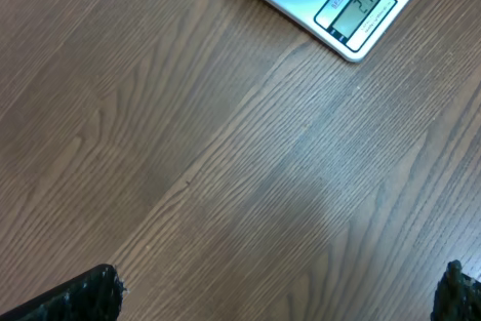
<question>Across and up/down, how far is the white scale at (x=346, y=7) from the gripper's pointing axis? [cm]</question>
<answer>right: 6 centimetres and up: 6 centimetres</answer>
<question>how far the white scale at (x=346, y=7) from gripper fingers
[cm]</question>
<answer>31 centimetres</answer>
